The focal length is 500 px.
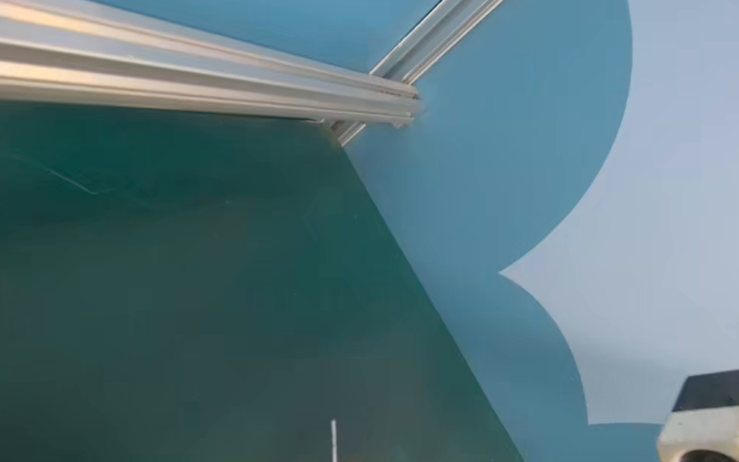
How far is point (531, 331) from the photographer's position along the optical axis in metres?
0.647

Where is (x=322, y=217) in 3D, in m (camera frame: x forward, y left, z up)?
(0.513, 0.049, 0.007)

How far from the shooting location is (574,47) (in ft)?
1.961

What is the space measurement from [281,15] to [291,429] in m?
0.298

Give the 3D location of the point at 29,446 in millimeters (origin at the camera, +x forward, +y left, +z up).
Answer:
(196, 149, -87)

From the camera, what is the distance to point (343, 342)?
427mm

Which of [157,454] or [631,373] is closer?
[157,454]

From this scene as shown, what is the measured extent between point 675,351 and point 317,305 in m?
0.434

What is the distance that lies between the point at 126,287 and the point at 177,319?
3.5 centimetres

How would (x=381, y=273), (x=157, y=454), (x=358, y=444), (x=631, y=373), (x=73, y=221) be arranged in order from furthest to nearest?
(x=631, y=373) > (x=381, y=273) > (x=358, y=444) > (x=73, y=221) > (x=157, y=454)

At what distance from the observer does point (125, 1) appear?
0.305 m

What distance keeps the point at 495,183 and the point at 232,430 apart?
45.8 cm

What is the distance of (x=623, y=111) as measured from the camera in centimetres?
58.7

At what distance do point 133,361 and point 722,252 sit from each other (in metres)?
0.588

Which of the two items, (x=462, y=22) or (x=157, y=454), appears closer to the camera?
(x=157, y=454)

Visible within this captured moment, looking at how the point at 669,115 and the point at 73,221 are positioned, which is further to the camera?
the point at 669,115

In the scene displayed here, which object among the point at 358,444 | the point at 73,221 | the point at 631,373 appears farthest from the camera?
the point at 631,373

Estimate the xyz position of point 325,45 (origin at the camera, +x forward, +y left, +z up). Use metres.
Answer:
(0.513, 0.045, 0.156)

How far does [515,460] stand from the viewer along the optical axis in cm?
58.2

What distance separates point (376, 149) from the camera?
2.274 feet

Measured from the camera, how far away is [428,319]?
59.1 cm

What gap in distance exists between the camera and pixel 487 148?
2.107ft

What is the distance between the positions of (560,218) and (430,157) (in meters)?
0.172
